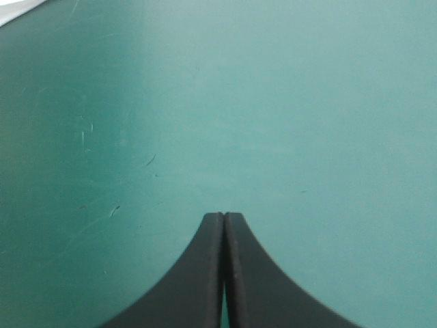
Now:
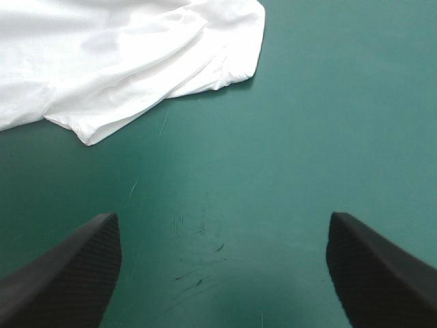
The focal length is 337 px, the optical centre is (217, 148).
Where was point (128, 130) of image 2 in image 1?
[28, 21]
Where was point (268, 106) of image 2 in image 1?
out of view
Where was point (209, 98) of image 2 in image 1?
out of view
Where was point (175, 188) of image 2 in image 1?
[93, 89]
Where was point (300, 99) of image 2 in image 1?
out of view
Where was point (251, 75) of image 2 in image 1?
out of view
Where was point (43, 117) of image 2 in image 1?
out of view
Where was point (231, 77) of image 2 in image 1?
out of view
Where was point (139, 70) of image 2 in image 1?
out of view
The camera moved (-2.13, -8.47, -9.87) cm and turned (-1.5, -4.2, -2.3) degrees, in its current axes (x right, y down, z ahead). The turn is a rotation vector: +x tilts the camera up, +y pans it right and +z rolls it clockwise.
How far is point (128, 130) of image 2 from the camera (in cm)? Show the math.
Match in image 1: (28, 21)
Lens distortion: small
With the camera's turn undone = (28, 21) rotated by (1.5, 4.2, 2.3) degrees = (63, 9)
Shift in y = 9 − 130 = -121 px
Pixels from centre = 9 − 148 = -139 px
Depth = (focal length × move down − pixels from centre × move ahead) ÷ shift = (337 × (-8.47) − (-139) × (-9.87)) ÷ (-121) = (-2854.39 − 1371.93) ÷ (-121) = -4226.32 ÷ (-121) = 34.9 cm
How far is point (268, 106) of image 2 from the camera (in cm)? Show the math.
Match in image 1: out of view, so can't triangulate
Depth ≈ 35.2 cm
